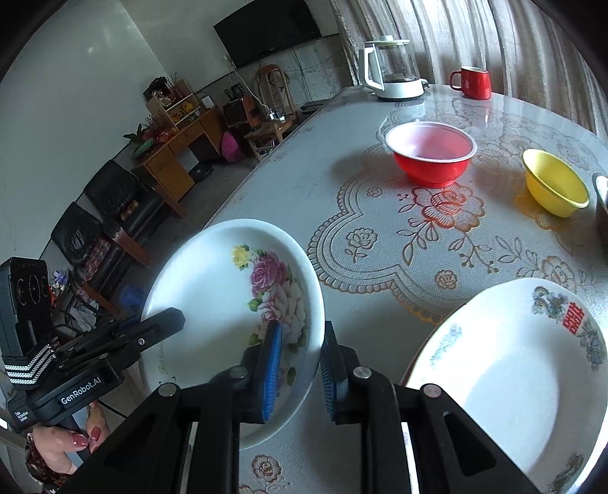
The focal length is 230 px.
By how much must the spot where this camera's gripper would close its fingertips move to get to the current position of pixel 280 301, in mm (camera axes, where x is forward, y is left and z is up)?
(16, 13, 14)

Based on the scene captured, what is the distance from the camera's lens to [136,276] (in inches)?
79.10

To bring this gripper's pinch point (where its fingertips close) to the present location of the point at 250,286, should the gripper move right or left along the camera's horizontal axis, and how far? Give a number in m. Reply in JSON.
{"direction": "left", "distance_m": 0.034}

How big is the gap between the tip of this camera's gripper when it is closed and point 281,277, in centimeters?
3.6

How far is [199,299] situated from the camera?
163 mm

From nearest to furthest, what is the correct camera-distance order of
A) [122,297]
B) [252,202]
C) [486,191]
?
[486,191] → [252,202] → [122,297]

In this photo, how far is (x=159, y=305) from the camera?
160mm

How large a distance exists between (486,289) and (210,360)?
0.641 feet

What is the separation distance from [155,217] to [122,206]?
430 mm

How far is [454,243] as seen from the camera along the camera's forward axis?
19.3 centimetres

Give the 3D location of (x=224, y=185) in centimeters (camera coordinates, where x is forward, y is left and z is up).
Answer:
(230.3, 79.4, 85.2)

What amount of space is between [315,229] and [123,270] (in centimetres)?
258.7

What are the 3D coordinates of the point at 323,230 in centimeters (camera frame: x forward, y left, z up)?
(26.3, -2.9, 4.0)

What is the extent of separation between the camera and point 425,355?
4.60 inches

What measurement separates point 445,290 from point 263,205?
0.267 meters

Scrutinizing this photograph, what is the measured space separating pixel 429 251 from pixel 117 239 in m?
2.429

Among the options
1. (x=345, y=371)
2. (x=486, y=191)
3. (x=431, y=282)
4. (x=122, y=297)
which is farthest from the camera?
(x=122, y=297)

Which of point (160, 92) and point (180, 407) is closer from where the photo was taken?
point (180, 407)

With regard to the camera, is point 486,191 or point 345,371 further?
point 486,191

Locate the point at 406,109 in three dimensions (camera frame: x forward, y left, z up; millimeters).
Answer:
(397, -241, 351)

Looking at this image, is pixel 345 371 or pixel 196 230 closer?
pixel 345 371

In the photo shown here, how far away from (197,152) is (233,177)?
92.2cm

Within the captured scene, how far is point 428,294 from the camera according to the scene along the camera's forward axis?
0.178 meters

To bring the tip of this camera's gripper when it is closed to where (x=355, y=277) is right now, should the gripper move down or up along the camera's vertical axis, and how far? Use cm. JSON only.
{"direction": "up", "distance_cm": 2.5}

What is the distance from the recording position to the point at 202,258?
16.5 centimetres

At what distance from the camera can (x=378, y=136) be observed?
1.157ft

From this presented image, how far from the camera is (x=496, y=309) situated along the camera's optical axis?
113 mm
